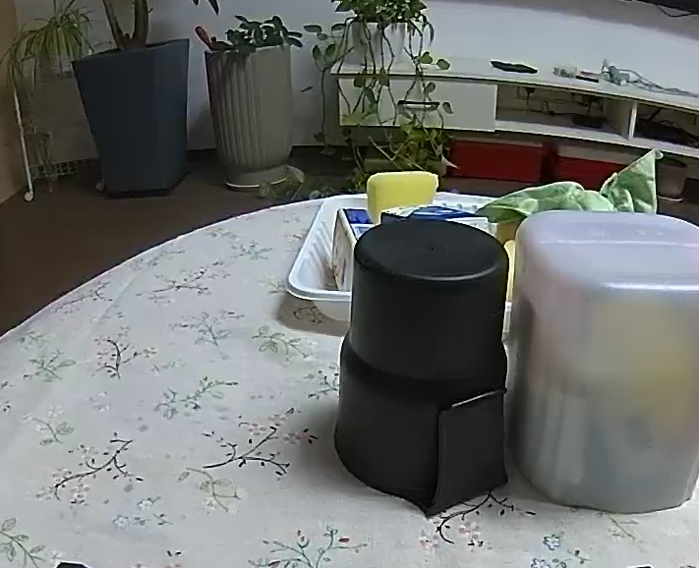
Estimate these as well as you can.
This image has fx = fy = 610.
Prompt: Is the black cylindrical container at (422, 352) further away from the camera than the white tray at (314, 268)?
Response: no

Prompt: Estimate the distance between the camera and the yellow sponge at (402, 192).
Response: 0.50 meters

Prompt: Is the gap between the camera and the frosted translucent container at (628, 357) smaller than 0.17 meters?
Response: no

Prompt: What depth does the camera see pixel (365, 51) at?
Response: 1.89 meters

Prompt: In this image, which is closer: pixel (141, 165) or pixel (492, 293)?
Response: pixel (492, 293)

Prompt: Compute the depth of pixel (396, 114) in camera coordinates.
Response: 1.90 meters

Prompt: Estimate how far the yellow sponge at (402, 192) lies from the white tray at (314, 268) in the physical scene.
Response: 0.11 meters

